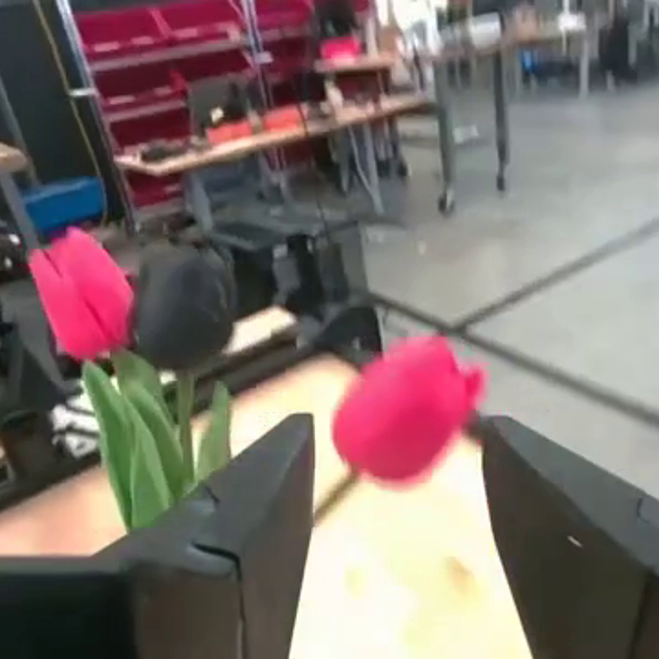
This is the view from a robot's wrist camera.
Query: Suppose the photo fades out column by column, beginning on the left. Is the long leaf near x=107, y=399 gone before the middle of the picture?
Result: yes
Query: Does the black tulip near x=183, y=304 come before or after the image centre in a right-to-left scan?
Result: after
Query: If a tracker's offset is estimated x minus true x (rightward positive), and it put the estimate on the black tulip near x=183, y=304 when the truth was the red tulip near x=81, y=282, is the offset positive or negative?
Result: positive
Query: If the two vertical halves of the frame changed places, would the long leaf be found to the left of the centre line?
Result: no
